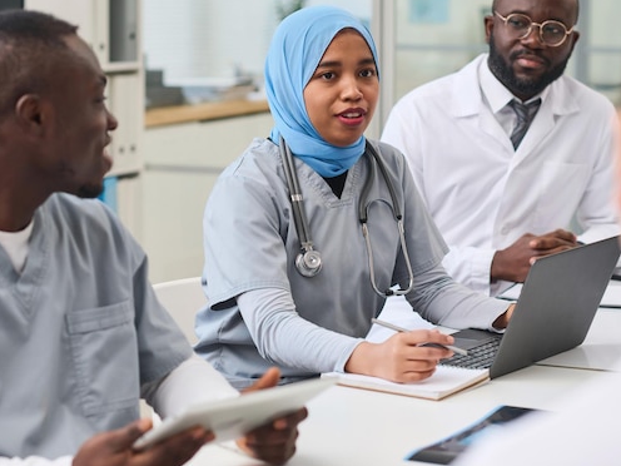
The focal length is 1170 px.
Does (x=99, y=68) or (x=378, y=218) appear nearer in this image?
(x=99, y=68)

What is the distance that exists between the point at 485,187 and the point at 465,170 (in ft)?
0.21

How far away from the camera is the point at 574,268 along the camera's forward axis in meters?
1.81

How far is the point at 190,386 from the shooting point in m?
1.54

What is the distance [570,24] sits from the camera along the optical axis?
2773 mm

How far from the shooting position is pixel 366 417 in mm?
1533

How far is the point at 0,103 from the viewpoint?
137 cm

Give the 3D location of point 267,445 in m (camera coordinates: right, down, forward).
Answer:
(-0.05, 0.24, 1.32)

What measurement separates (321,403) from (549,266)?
1.30 feet

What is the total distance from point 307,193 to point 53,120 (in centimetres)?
68

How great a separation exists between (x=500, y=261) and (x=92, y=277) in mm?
1157

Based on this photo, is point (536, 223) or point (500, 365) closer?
point (500, 365)

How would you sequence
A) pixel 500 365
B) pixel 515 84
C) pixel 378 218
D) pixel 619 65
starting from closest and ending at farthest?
pixel 500 365, pixel 378 218, pixel 515 84, pixel 619 65

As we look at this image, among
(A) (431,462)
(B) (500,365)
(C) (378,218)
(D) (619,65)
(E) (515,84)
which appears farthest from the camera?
(D) (619,65)

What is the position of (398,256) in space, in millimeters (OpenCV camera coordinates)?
(159, 42, 2118)

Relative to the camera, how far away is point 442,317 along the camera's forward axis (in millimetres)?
2098

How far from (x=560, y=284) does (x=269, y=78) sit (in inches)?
26.2

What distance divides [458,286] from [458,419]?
2.04ft

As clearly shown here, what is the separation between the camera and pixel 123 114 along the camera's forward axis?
3.90 m

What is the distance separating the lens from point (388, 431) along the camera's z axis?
147 centimetres

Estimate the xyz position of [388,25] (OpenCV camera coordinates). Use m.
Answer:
(0.26, -0.70, 3.97)

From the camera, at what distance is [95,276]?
151 centimetres
